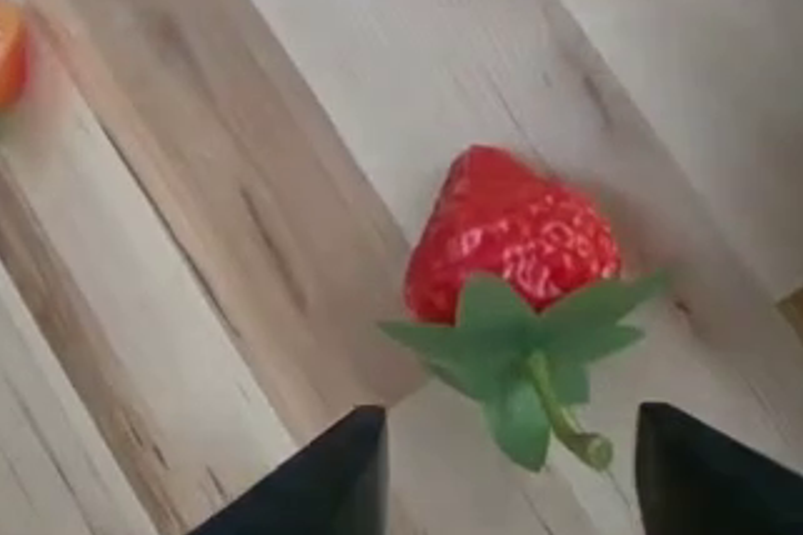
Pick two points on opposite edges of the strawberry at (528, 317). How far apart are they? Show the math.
Real size ≈ 3.3 cm
Opposite edges: (485, 413), (585, 194)
Size in pixels = √((585 - 485)² + (413 - 194)²) = 241 px
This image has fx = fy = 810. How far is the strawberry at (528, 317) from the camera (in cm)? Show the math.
Depth = focal length × real size / size in pixels = 810 × 3.3 / 241 = 11.1 cm
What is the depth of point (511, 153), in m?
0.13
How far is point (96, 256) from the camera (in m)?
0.17
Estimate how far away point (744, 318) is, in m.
0.12
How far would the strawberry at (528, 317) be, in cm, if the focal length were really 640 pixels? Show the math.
Depth = focal length × real size / size in pixels = 640 × 3.3 / 241 = 8.8 cm
